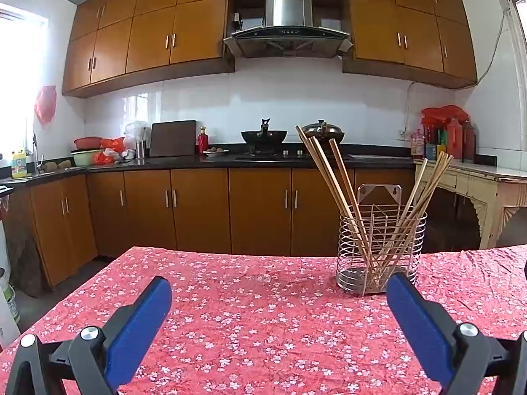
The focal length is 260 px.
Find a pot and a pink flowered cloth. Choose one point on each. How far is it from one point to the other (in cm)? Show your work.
Pot: at (321, 130), depth: about 158.3 cm
Pink flowered cloth: at (267, 370), depth: about 23.6 cm
Gap in the image plane: about 68.7 cm
Depth gap = 158.3 - 23.6 = 134.7 cm
Straight-line distance = sqrt(gap in the image plane^2 + depth gap^2) = sqrt(68.7^2 + 134.7^2) = 151.2 cm
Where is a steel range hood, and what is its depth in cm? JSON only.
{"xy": [288, 32], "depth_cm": 141.8}
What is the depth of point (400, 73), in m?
1.700
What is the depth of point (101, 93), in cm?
187.6
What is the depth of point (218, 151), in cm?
188.5
